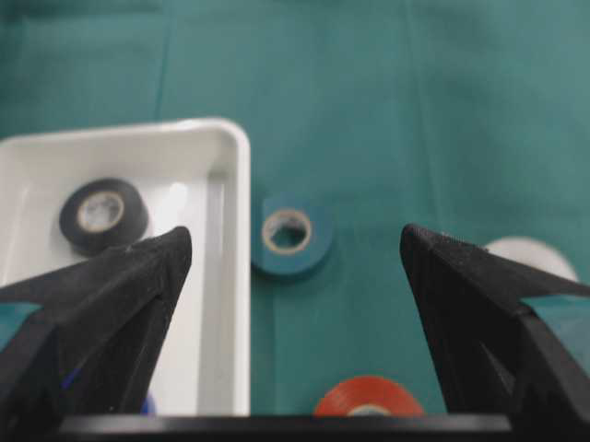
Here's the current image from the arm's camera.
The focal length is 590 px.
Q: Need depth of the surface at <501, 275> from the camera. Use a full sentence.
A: The distance between the lens and the surface at <501, 275> is 11 cm.
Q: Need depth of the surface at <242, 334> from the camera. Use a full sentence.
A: The distance between the lens and the surface at <242, 334> is 39 cm.
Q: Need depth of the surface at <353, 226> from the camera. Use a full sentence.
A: The distance between the lens and the surface at <353, 226> is 47 cm.
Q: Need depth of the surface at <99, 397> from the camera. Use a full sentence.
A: The distance between the lens and the surface at <99, 397> is 13 cm.
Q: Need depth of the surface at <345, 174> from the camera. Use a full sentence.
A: The distance between the lens and the surface at <345, 174> is 49 cm.
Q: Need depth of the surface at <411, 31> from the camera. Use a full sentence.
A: The distance between the lens and the surface at <411, 31> is 57 cm.
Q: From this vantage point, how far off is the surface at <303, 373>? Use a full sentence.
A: The camera depth at the surface at <303, 373> is 41 cm.
